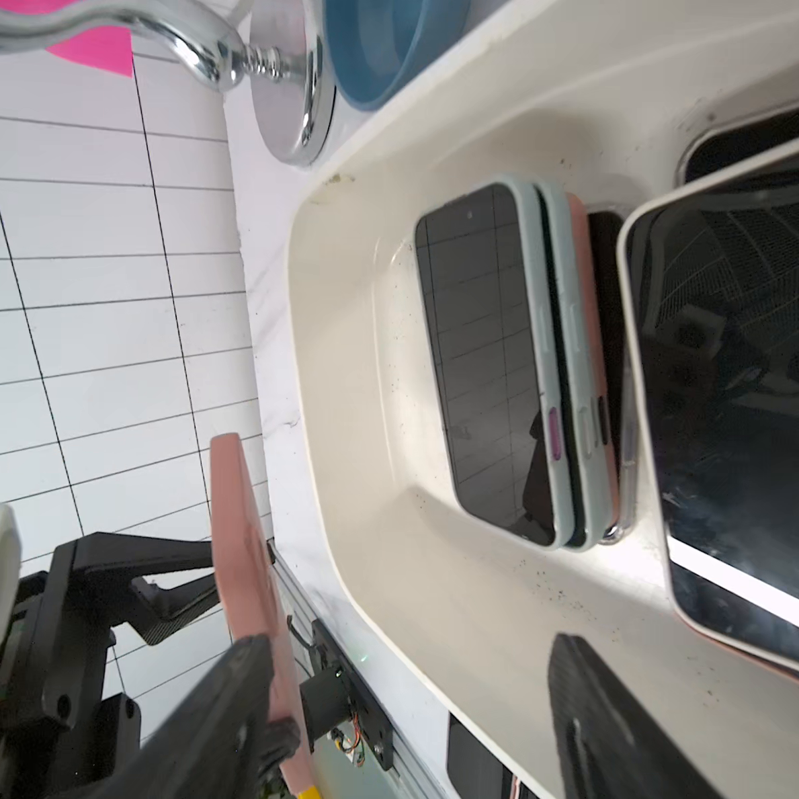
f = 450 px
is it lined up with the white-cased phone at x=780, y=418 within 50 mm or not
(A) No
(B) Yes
(A) No

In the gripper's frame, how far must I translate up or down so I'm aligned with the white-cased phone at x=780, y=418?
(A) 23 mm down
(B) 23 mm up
(B) 23 mm up

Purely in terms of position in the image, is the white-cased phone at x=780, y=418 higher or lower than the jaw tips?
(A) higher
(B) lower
(A) higher

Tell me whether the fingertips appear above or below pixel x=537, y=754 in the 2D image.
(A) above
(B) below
(A) above

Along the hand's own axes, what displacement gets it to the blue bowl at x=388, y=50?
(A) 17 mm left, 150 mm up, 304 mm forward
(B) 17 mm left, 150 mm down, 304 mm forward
(A) 17 mm left, 150 mm up, 304 mm forward

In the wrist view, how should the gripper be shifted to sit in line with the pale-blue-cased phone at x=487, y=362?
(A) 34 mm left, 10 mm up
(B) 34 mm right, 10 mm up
(B) 34 mm right, 10 mm up

